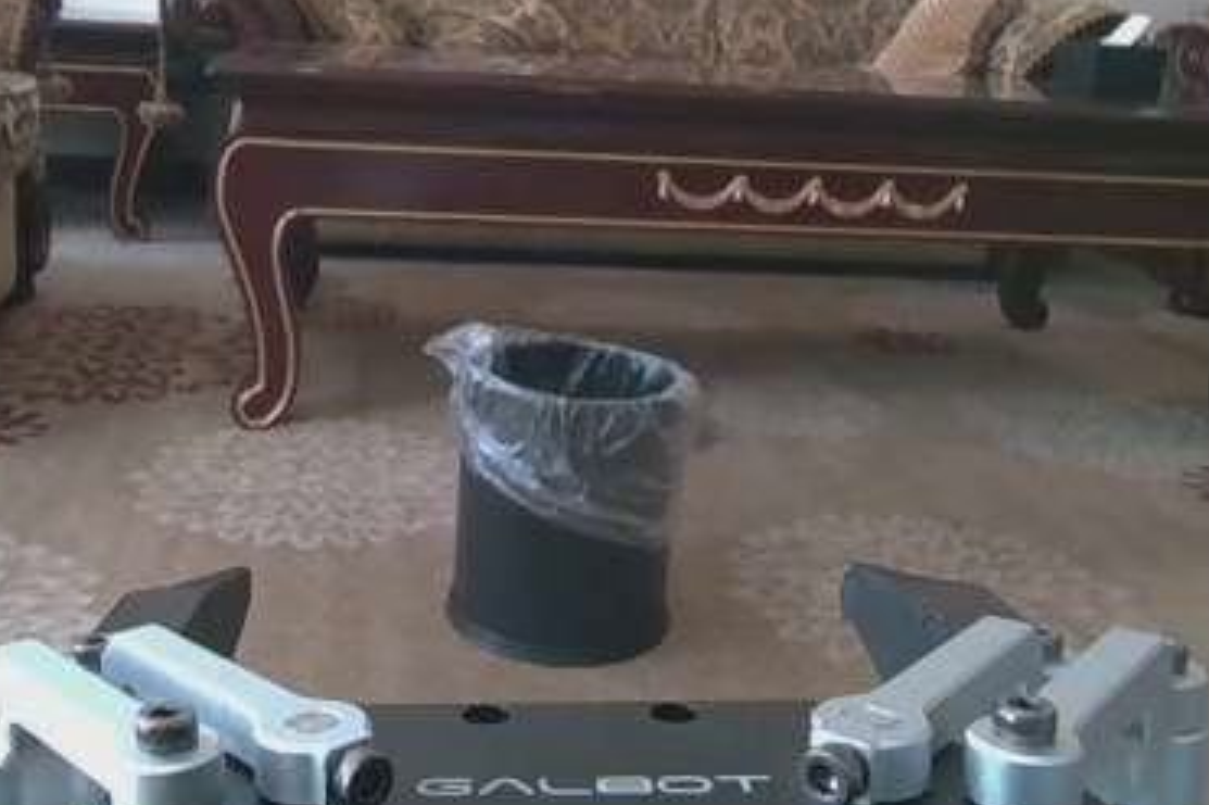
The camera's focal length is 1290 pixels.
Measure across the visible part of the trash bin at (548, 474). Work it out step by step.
True size: about 33.1 cm
Opposite edges: (523, 661), (567, 341)
Apparent size = sqrt((567 - 523)^2 + (661 - 341)^2) = 323 px
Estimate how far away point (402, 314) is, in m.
2.513
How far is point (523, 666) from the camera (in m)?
1.216
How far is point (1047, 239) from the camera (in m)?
1.826
